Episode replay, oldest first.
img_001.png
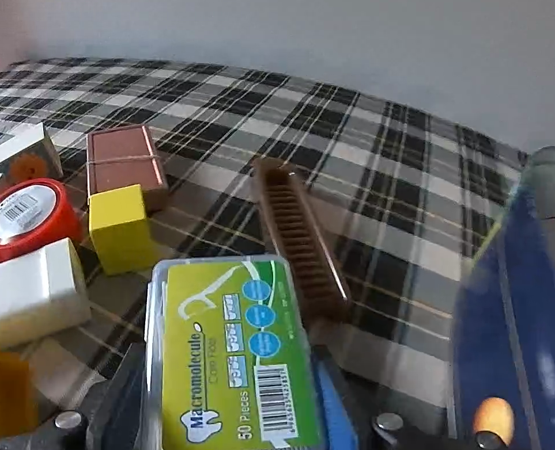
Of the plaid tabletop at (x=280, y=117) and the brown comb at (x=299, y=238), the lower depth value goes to the brown comb.
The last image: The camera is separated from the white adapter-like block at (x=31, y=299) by 11 cm.
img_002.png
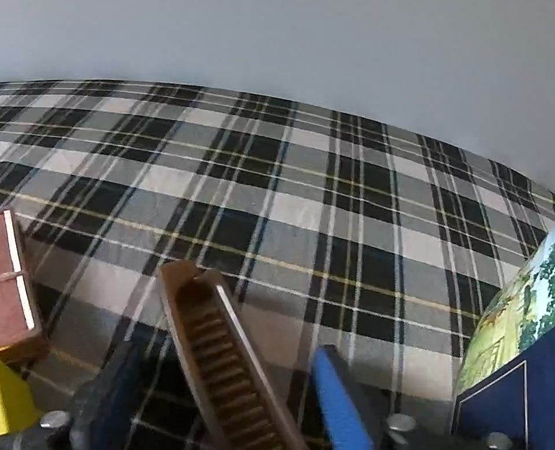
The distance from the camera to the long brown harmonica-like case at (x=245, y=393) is 10 cm.
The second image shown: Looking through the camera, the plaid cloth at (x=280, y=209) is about 18 cm away.
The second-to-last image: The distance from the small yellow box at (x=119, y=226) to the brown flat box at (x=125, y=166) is 6 cm.
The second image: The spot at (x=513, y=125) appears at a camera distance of 24 cm.
